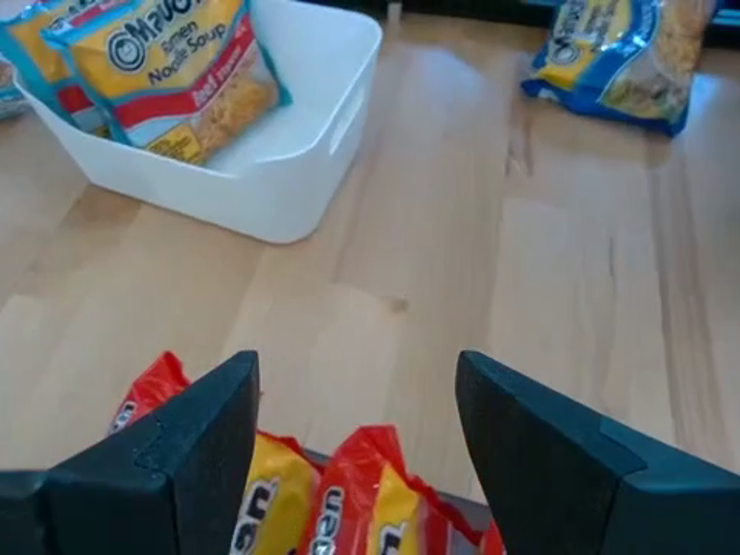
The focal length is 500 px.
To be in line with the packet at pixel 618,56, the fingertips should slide 21.2 cm right.
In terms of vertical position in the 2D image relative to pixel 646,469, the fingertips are further up.
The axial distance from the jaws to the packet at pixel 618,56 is 29.5 cm.
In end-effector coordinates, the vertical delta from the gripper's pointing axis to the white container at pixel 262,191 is 0.8 cm up.
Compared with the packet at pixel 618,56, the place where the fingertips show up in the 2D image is lower.
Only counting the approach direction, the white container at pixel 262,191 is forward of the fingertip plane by 18.0 cm.
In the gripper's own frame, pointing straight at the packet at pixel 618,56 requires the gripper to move up.
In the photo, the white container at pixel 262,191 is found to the left of the gripper.
